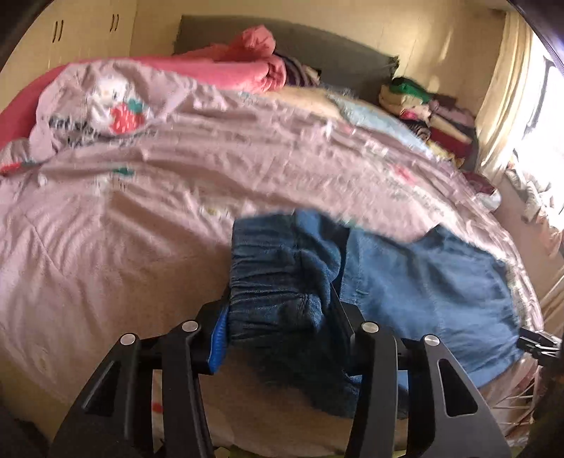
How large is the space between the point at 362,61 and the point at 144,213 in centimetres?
220.7

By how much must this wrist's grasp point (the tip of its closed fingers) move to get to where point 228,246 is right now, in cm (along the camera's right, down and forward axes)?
(-4.1, -2.3, 4.2)

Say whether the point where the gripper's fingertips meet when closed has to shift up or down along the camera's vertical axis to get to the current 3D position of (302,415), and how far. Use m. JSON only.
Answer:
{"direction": "down", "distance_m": 0.093}

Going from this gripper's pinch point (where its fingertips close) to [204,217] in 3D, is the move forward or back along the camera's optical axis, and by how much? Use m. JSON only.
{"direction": "forward", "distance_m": 0.070}

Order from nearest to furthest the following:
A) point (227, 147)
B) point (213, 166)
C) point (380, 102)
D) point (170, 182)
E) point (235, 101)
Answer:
1. point (170, 182)
2. point (213, 166)
3. point (227, 147)
4. point (235, 101)
5. point (380, 102)

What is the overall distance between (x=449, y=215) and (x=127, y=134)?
0.64 meters

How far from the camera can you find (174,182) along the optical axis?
0.749ft

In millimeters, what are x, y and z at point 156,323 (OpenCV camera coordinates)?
(-85, 64, 122)

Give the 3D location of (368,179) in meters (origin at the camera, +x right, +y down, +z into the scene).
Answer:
(0.148, -0.087, 0.334)

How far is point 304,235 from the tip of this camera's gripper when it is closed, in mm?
37

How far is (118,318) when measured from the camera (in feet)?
0.38

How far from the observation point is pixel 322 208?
25.1cm

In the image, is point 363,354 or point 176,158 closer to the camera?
point 363,354

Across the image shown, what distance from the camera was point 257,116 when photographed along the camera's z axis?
0.40 metres

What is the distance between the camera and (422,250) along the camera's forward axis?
0.686 ft

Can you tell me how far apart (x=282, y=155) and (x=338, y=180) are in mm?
91

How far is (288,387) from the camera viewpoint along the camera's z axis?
0.12 m

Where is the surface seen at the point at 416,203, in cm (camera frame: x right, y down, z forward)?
(24.3, -5.0, 32.7)

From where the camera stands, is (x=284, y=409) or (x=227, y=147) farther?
(x=227, y=147)

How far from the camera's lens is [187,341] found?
0.07 meters

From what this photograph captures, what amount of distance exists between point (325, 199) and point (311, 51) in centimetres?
196.5

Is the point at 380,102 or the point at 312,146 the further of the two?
the point at 380,102

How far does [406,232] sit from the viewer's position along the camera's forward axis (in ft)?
0.85

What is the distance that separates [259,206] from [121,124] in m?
0.30

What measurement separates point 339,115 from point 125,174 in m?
0.81

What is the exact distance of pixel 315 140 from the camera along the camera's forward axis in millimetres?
386

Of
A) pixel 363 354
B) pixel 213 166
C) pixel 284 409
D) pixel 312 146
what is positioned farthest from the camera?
pixel 312 146
